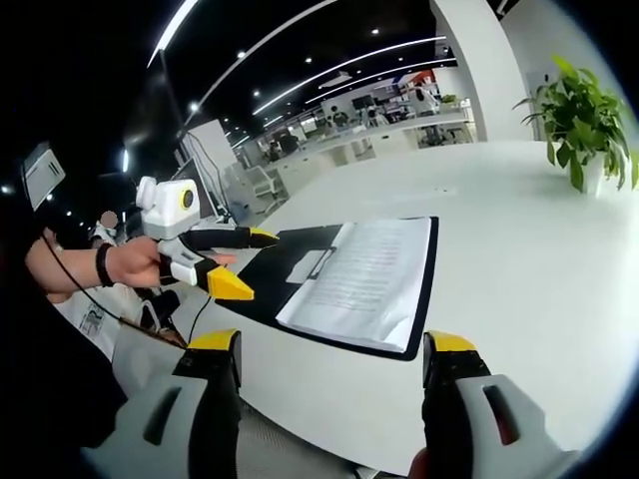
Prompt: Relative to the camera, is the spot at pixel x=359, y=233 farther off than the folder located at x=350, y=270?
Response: yes

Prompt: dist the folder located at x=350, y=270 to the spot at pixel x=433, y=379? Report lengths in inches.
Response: 11.0 in

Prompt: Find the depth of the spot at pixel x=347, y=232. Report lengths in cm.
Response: 48.9 cm

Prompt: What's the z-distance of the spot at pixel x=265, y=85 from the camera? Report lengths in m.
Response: 3.637 m

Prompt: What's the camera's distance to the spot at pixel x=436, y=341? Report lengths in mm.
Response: 115 mm

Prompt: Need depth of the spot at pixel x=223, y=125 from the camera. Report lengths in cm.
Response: 404.4 cm

